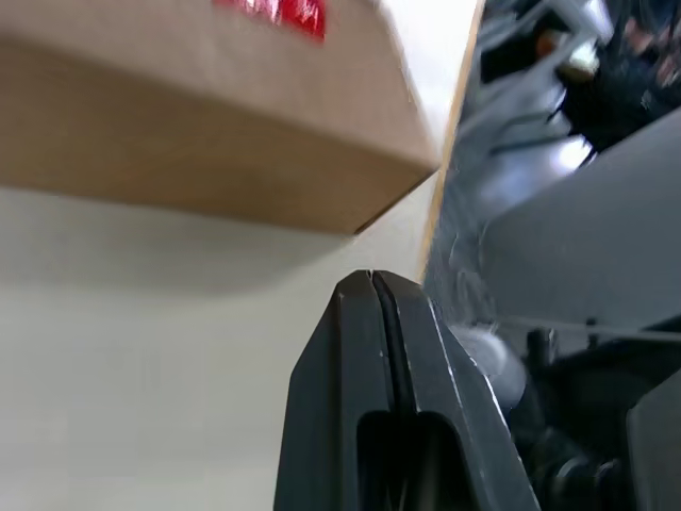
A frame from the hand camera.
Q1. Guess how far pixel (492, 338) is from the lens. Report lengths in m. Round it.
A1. 0.48 m

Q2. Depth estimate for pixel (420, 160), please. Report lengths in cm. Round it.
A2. 16 cm

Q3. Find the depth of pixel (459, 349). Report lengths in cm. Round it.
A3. 7 cm

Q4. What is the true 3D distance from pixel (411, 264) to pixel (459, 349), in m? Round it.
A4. 0.16 m

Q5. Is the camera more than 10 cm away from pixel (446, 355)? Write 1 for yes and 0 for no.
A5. 0

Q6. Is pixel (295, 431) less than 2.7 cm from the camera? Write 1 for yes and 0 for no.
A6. 0

